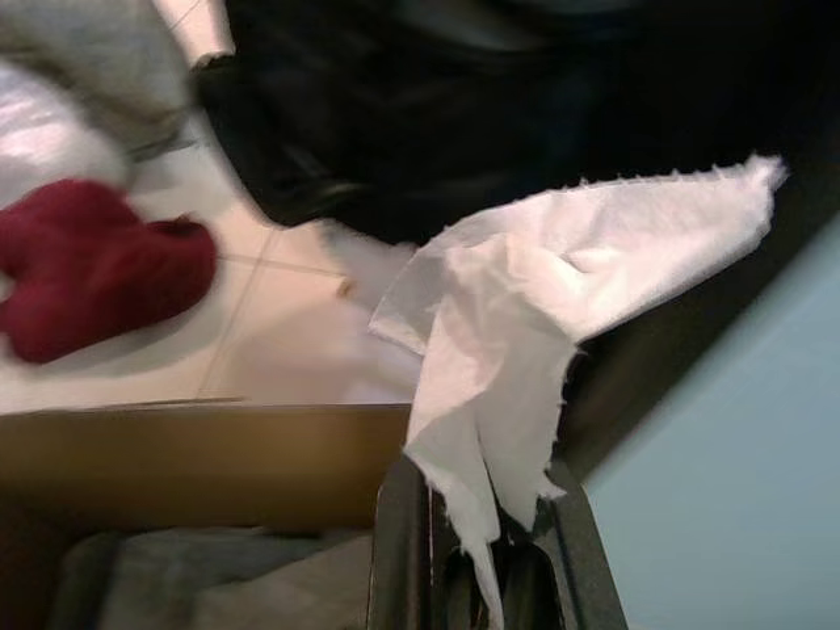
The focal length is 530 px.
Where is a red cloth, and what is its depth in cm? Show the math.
Location: (97, 274)
Edge pixels: (68, 180), (123, 332)
Apparent span = √((123 - 68)² + (332 - 180)²) = 162 px
Physical span ≈ 25.4 cm
Depth = focal length × physical span / apparent span = 530 × 25.4 / 162 = 83.1 cm
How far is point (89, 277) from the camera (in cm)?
84.1
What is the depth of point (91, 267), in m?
0.84
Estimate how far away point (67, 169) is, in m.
0.87
